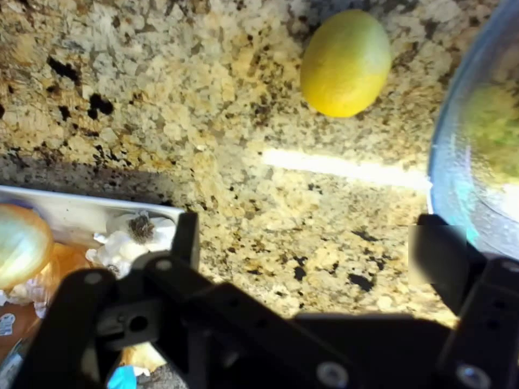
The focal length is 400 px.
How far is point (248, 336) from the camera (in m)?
0.081
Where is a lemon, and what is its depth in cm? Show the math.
Location: (346, 61)
Opposite edges: (308, 45), (384, 83)
Apparent span = √((384 - 308)² + (83 - 45)²) = 85 px
Physical span ≈ 5.5 cm
Depth = focal length × physical span / apparent span = 400 × 5.5 / 85 = 25.9 cm
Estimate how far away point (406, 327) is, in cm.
9.4
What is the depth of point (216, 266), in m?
0.453
